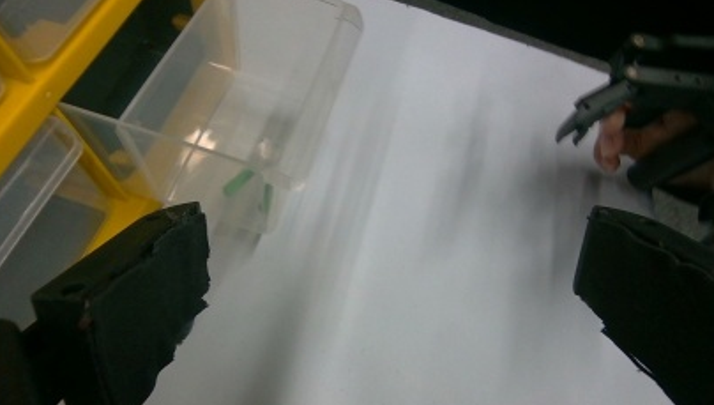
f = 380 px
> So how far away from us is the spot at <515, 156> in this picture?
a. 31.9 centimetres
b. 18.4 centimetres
a.
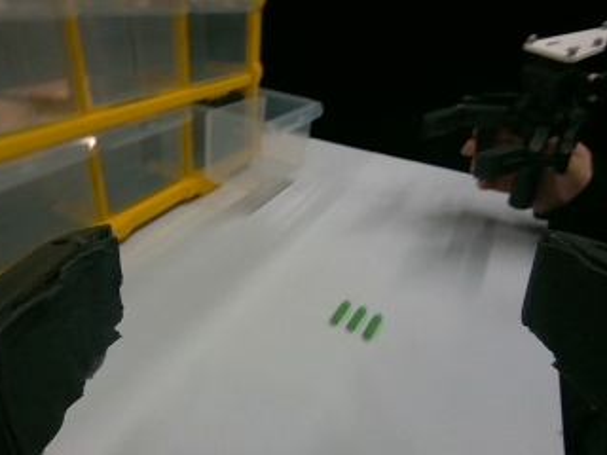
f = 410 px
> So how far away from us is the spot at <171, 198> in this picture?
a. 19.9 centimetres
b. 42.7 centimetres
b.
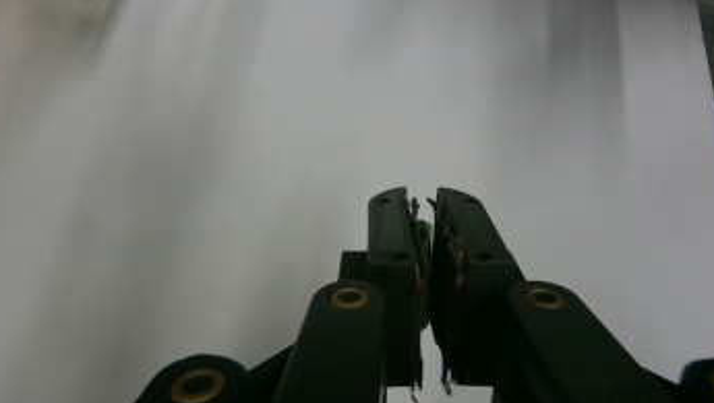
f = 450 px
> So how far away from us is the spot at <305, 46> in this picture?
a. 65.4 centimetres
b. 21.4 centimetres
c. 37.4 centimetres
b.
